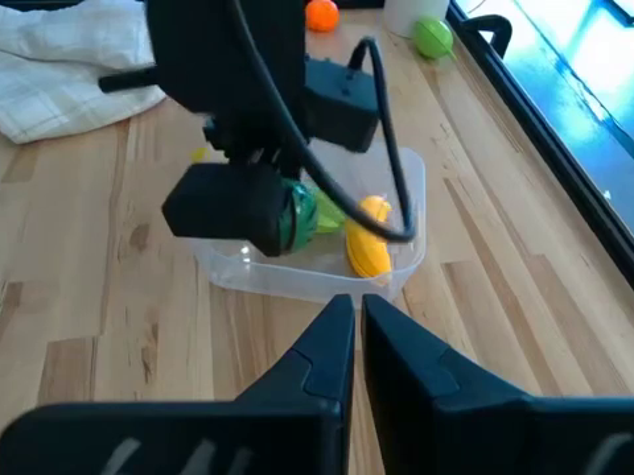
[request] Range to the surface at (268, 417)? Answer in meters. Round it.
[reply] 0.04 m
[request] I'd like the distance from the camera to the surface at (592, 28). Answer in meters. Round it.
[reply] 3.07 m
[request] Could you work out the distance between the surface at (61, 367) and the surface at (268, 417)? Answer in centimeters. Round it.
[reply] 38 cm
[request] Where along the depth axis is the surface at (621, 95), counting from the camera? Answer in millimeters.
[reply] 2591 mm
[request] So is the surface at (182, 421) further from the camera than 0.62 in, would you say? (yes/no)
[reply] yes
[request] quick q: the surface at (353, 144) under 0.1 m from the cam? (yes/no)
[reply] no
